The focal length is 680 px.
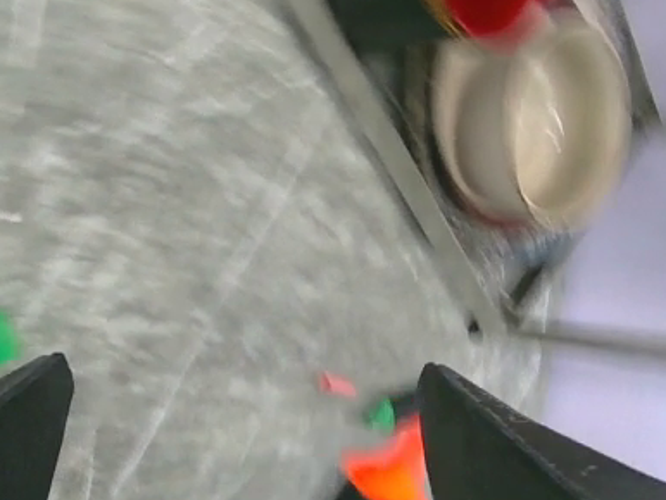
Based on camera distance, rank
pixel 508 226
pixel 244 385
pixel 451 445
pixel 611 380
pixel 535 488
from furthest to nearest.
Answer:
pixel 611 380
pixel 508 226
pixel 244 385
pixel 451 445
pixel 535 488

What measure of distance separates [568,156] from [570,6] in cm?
12.0

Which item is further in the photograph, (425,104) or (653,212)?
(653,212)

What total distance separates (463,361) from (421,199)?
186mm

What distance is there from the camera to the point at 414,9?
38.3 cm

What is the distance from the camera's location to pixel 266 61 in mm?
450

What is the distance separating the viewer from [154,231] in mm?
398

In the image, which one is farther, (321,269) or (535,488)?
(321,269)

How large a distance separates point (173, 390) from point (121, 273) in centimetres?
8.3

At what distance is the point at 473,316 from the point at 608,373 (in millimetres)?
220

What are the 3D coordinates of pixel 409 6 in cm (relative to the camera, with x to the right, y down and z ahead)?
(4.1, -13.3, 38.3)

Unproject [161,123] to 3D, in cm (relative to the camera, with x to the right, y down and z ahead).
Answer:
(-10.2, -7.5, 39.7)

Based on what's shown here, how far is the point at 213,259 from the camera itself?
42.8 centimetres

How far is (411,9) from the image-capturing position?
1.262 ft

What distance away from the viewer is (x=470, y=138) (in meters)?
0.499

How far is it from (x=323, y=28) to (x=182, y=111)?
105 mm

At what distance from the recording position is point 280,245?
1.531ft

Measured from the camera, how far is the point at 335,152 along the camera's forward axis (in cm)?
49.8

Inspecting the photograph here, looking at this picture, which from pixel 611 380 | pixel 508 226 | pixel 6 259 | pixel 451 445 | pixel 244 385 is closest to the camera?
pixel 451 445

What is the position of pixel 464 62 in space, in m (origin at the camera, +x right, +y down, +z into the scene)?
(0.094, -0.135, 0.509)

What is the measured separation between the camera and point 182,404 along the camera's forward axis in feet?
1.369

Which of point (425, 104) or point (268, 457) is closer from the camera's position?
point (268, 457)

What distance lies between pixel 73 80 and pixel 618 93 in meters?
0.405
